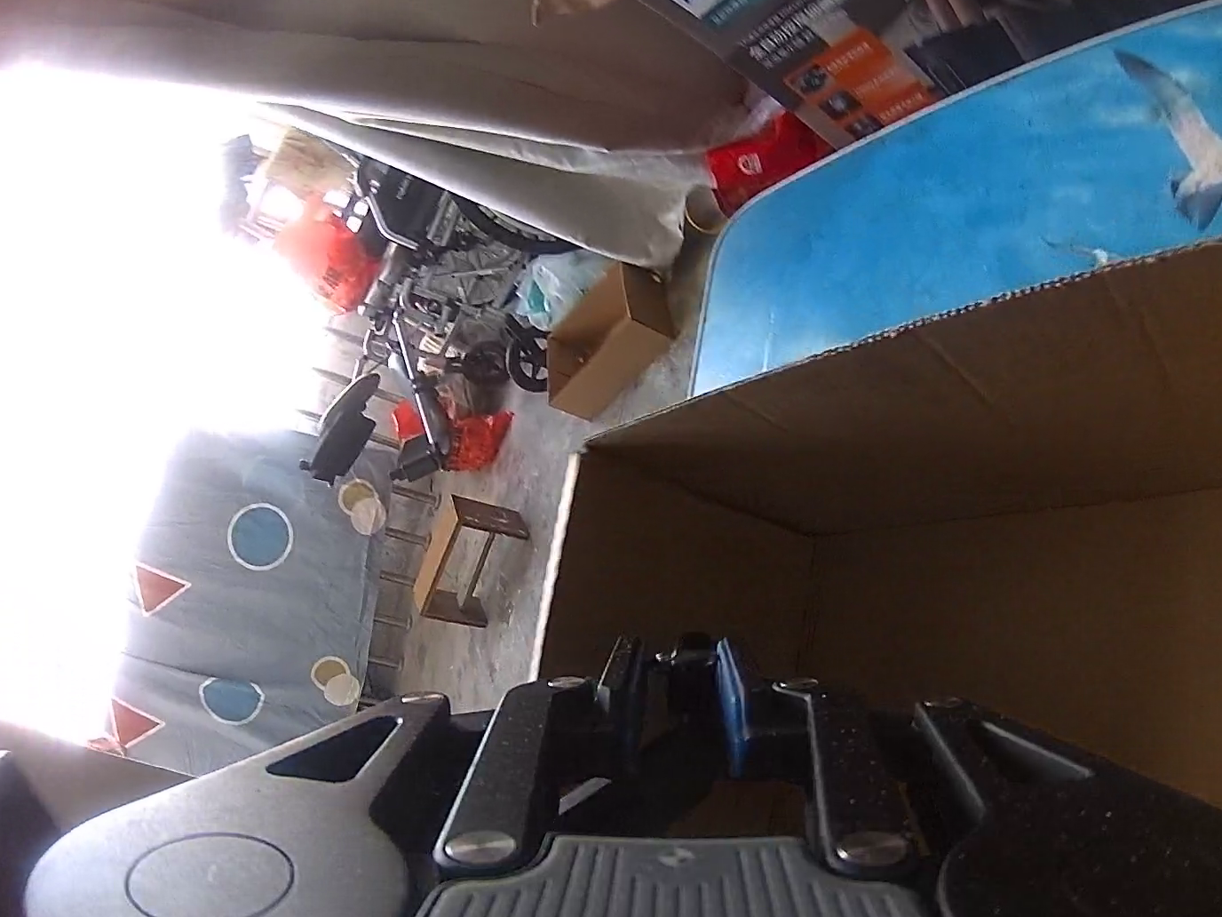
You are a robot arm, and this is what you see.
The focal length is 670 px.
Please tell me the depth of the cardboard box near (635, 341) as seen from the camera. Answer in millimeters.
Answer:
About 1331 millimeters
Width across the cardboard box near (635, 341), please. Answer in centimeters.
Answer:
About 36.2 centimeters
